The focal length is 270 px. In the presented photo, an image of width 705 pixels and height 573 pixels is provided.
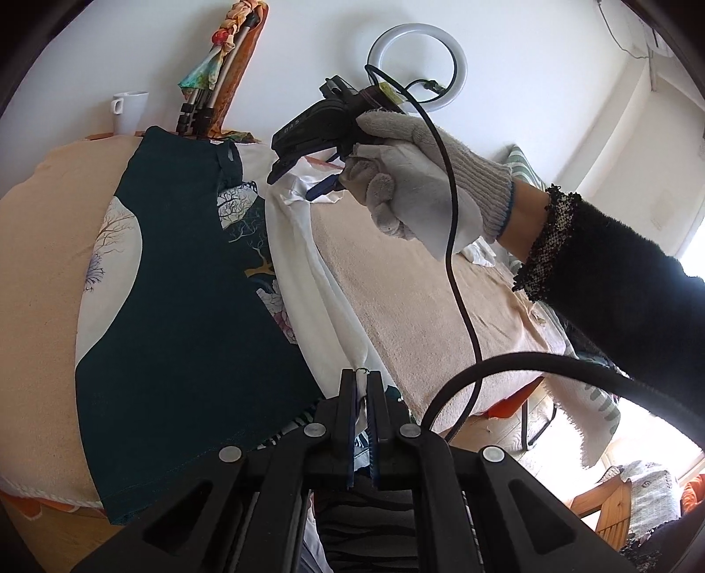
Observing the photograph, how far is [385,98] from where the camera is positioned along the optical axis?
0.581 ft

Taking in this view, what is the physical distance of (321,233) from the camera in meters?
0.33

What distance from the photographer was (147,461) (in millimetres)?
90

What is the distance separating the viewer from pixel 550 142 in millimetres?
828

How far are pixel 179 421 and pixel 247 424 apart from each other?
0.04 meters

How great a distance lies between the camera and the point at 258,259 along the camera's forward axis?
9.47 inches

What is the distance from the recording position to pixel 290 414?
6.04 inches

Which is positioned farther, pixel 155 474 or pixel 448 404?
pixel 448 404

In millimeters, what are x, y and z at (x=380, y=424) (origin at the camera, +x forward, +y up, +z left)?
(84, -40, -9)

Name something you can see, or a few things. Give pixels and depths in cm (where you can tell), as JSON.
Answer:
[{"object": "ring light", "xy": [417, 66]}, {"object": "black cable", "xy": [451, 275]}, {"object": "dark teal garment", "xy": [185, 308], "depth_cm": 16.5}]

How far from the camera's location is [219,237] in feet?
0.77

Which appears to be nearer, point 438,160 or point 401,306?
point 438,160

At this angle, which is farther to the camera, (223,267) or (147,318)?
(223,267)

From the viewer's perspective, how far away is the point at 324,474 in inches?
2.57

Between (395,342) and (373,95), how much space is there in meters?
0.22

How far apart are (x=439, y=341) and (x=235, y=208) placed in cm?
27.9

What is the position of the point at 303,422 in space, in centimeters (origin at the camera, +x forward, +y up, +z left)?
(15.4, -7.3, 3.2)

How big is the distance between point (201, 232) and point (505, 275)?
0.74m
